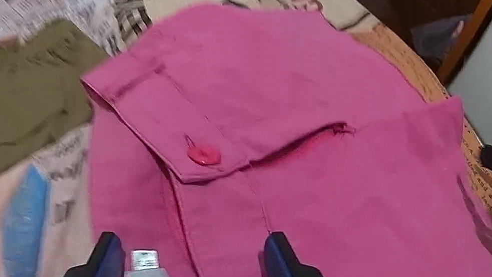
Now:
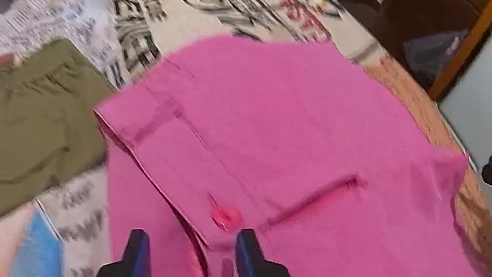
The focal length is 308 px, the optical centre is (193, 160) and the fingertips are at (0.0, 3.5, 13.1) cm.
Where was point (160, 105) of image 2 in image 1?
[142, 64]
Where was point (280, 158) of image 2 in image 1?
[262, 106]
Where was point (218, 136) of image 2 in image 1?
[198, 88]
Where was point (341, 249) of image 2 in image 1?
[330, 192]
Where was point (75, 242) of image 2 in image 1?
[63, 180]
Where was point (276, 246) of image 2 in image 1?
[257, 185]
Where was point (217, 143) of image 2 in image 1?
[197, 94]
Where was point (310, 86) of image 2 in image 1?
[294, 43]
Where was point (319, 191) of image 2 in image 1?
[303, 135]
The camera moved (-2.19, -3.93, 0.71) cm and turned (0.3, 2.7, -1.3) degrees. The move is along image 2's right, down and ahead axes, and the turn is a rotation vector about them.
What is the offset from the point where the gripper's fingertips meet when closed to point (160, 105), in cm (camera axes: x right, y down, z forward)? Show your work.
Match in image 1: (142, 64)
Lens distortion: too large to triangulate
Depth by eye ≈ 22.4 cm
Right of the camera = (x - centre x) × depth / focal length = (160 - 193) × 22.4 / 308 = -2.4 cm
Down from the camera = (y - centre y) × depth / focal length = (105 - 160) × 22.4 / 308 = -4.0 cm
From the fingertips = (right, down, depth) - fingertips = (-2.4, -4.0, 22.4) - (0.0, 3.5, 13.1) = (-2.4, -7.5, 9.3) cm
If I closed now, would that point be between the fingertips? no
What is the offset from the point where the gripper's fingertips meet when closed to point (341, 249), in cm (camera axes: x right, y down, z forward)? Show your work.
Match in image 1: (330, 192)
Lens distortion: too large to triangulate
Depth by eye ≈ 16.7 cm
Right of the camera ≈ 9.0 cm
Down from the camera ≈ 5.4 cm
From the fingertips = (right, down, depth) - fingertips = (9.0, 5.4, 16.7) - (0.0, 3.5, 13.1) = (9.0, 1.9, 3.6) cm
If I closed now, would that point be between the fingertips? no
